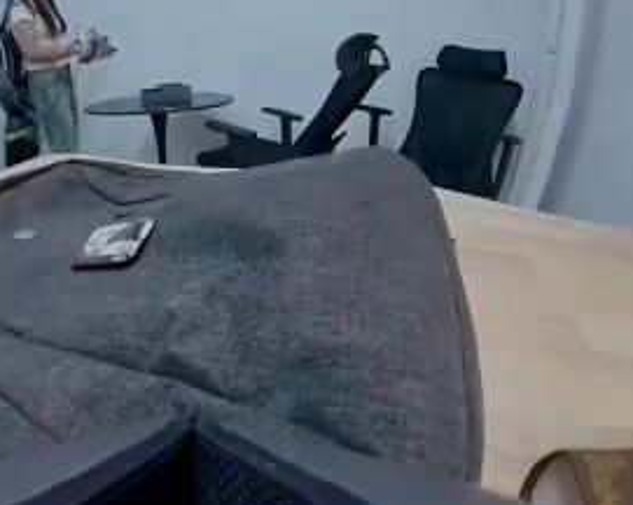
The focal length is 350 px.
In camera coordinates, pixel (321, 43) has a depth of 1.7 meters.
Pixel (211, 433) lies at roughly 0.1 meters from the camera.
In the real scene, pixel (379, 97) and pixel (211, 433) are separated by 2.0 meters, point to point.
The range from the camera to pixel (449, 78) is 1.7 meters.
